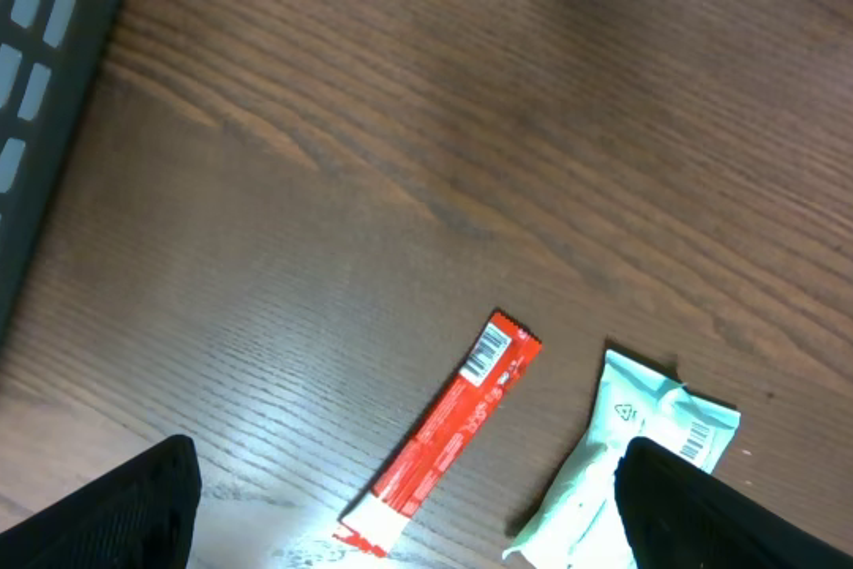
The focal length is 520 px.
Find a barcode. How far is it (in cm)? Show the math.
Location: (492, 345)
Edges: (468, 379), (501, 330)
Size in the image = √((501 − 468)² + (379 − 330)²) = 59 px
True size ≈ 3.2 cm
Depth = focal length × true size ÷ size in the image = 520 × 3.2 ÷ 59 = 28.2 cm
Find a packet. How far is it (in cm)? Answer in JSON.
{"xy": [574, 538], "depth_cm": 27.0}
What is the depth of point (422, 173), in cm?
28.7
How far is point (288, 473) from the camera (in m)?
0.29
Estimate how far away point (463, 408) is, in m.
0.28
